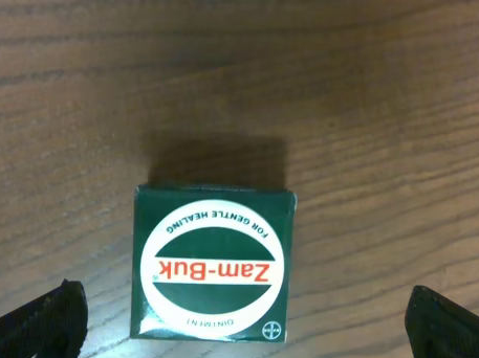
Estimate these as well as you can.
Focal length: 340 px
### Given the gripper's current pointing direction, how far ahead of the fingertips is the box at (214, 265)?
About 3.5 centimetres

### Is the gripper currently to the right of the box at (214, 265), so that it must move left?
Yep

